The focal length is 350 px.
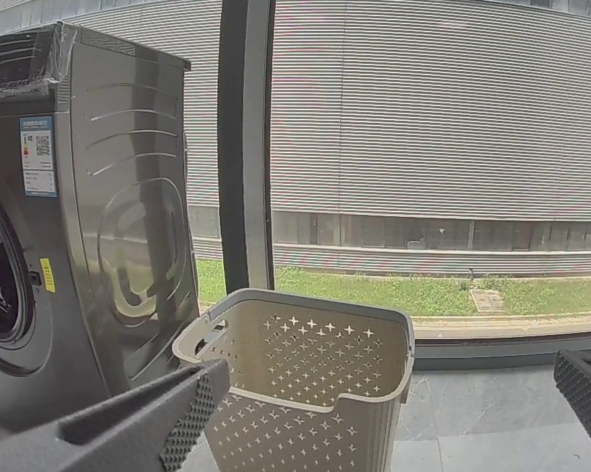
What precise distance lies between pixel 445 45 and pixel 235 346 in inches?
34.19

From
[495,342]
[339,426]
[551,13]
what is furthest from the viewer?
[495,342]

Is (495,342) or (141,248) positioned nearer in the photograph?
(141,248)

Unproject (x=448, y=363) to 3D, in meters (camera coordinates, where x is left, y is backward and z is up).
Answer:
(-0.430, -0.953, -0.393)

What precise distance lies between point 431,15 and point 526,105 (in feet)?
1.152

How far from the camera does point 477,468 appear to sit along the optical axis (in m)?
0.631

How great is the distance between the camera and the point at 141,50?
0.597 metres

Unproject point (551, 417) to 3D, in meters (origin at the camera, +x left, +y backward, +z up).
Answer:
(-0.614, -0.699, -0.501)

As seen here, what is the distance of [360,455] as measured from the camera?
1.637 feet

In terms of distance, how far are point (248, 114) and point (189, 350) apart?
521 millimetres

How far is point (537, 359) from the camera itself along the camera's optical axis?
34.97 inches

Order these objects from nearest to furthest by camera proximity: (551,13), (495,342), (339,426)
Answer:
(339,426), (551,13), (495,342)

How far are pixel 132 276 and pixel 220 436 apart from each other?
0.326 meters

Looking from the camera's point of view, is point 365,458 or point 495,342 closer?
point 365,458

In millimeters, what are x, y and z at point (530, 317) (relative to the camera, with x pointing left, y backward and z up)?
(-715, -931, -284)

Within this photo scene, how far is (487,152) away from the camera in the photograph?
2.633 ft

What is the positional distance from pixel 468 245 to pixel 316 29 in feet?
2.375

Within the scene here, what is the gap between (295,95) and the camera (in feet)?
2.860

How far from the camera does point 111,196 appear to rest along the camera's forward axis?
1.923 ft

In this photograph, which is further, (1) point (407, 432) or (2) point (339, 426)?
(1) point (407, 432)

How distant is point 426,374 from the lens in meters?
0.956

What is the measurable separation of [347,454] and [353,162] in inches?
26.28

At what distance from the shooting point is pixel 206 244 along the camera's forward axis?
3.339ft
